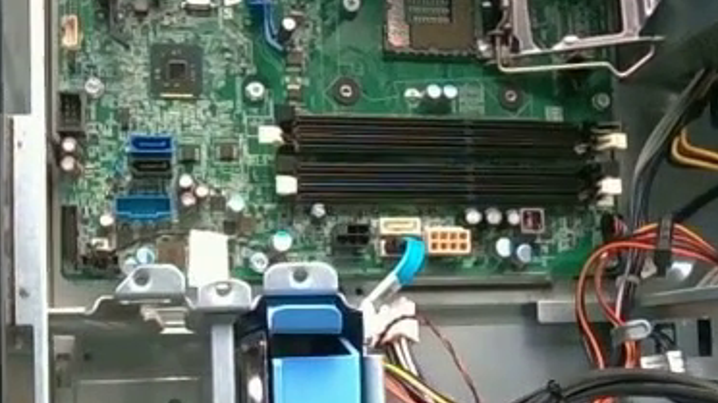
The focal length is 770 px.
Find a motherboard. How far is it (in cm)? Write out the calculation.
Position in the image: (292, 80)
Endpoints: (56, 60), (601, 60)
Size in pixels = 601 - 56 = 545 px
Physical size: about 24.1 cm
Distance from the camera = focal length * physical size / size in pixels = 770 * 24.1 / 545 = 34.0 cm
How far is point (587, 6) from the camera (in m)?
0.357
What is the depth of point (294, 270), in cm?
18.3
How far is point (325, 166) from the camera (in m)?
0.329
